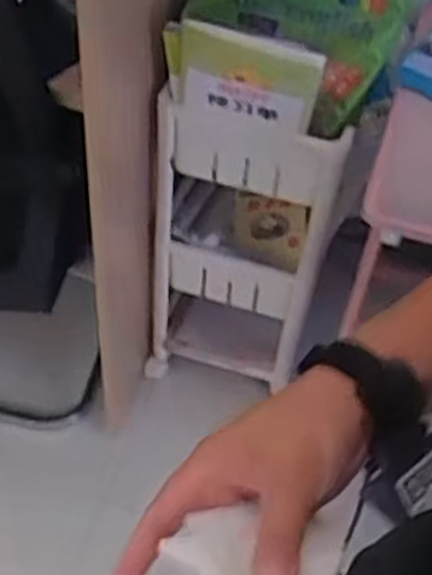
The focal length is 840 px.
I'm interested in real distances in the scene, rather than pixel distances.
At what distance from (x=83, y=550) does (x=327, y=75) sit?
111.3cm

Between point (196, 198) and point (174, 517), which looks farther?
point (196, 198)

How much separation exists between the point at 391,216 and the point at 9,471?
3.302 ft

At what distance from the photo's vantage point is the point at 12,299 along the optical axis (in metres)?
1.385

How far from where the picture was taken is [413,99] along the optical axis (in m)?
1.169

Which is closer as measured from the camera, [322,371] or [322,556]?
[322,556]

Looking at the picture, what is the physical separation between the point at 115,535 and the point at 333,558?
1393mm

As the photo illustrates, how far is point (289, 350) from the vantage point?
1.514 meters

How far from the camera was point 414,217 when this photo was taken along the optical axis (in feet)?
3.389

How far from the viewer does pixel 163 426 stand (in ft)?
5.687

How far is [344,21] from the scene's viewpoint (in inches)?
44.90

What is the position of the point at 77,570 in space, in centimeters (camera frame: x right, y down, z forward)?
(-29.0, 59.6, 173.2)

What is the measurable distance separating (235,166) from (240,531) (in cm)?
89.4

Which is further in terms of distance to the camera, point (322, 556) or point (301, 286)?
point (301, 286)

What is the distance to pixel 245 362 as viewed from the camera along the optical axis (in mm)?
1657

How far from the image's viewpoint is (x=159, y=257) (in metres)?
1.553

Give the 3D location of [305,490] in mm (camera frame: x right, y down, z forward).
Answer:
(48, 108, 442)

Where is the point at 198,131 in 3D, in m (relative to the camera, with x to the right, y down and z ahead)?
(-0.026, -0.229, 1.242)

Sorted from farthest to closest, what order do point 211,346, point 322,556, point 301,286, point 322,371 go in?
point 211,346 → point 301,286 → point 322,371 → point 322,556

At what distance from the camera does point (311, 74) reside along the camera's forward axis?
3.539ft

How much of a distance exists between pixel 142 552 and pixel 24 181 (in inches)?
33.42

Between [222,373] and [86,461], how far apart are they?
335 millimetres

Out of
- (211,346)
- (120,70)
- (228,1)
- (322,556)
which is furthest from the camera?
(211,346)
